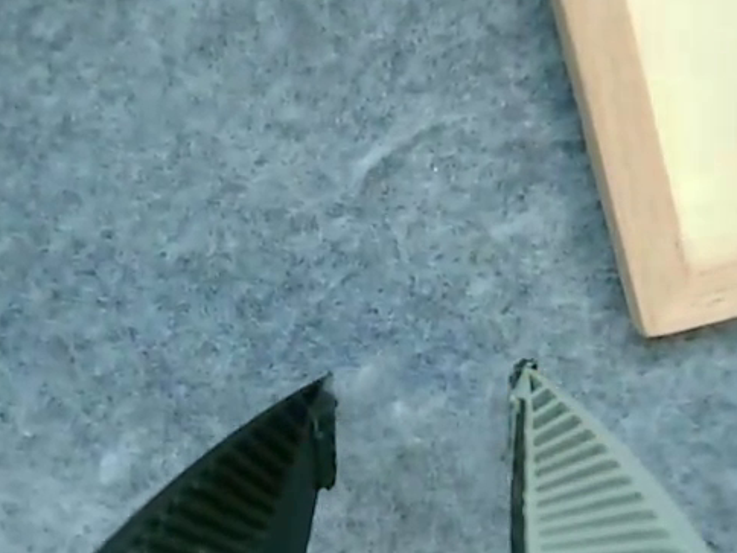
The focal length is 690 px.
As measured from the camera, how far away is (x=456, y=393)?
13.4 centimetres

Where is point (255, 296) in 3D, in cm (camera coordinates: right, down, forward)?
(-2.2, 0.4, 13.5)

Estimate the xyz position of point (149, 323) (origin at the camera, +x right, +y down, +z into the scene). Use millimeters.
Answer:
(-44, 9, 138)

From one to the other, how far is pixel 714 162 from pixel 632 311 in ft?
0.096

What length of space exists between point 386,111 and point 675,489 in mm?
92

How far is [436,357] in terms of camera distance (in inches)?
5.26

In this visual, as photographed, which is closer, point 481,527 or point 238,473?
point 238,473

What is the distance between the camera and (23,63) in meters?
0.132

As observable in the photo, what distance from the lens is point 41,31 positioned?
0.428 ft

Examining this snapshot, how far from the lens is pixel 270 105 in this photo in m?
0.129

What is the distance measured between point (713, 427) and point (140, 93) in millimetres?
125

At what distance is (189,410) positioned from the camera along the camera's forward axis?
0.140 metres

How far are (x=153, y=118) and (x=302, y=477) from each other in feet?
0.236

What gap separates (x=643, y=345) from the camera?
12.9 cm

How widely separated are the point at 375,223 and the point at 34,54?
0.071 metres

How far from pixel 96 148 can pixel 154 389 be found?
49 millimetres

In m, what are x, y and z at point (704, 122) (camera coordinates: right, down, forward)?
(0.058, -0.026, 0.119)

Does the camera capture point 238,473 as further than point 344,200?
No

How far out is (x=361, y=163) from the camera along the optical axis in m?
0.129

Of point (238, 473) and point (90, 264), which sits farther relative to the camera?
point (90, 264)

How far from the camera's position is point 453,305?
132 millimetres
